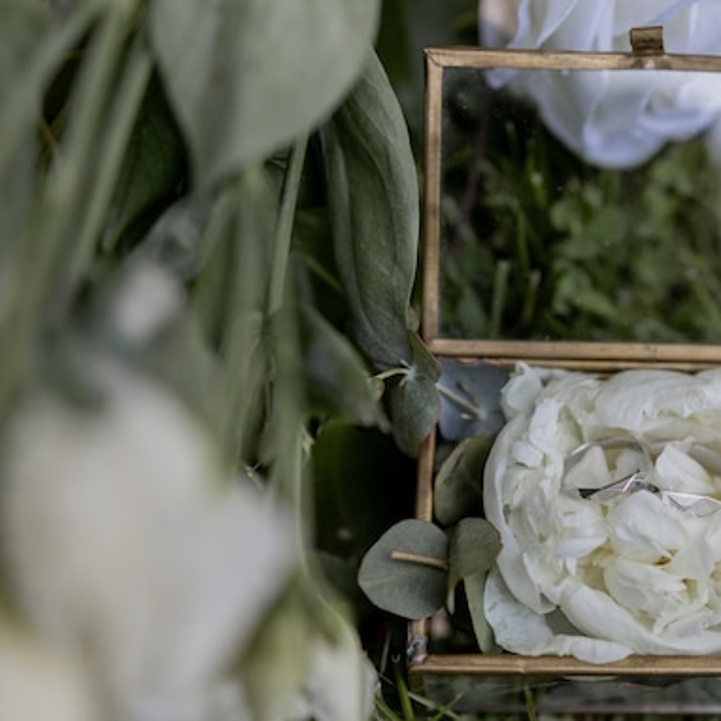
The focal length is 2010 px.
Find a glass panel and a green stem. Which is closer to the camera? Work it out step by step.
Glass panel: pixel (648, 208), depth ≈ 56.6 cm
Green stem: pixel (285, 225), depth ≈ 40.6 cm
Depths: 40.6 < 56.6
Answer: green stem
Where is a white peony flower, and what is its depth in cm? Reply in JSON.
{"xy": [659, 510], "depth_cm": 42.5}
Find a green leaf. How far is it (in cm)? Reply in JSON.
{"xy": [374, 216], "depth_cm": 43.5}
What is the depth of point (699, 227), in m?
0.599
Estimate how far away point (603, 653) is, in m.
0.430
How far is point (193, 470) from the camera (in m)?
0.322
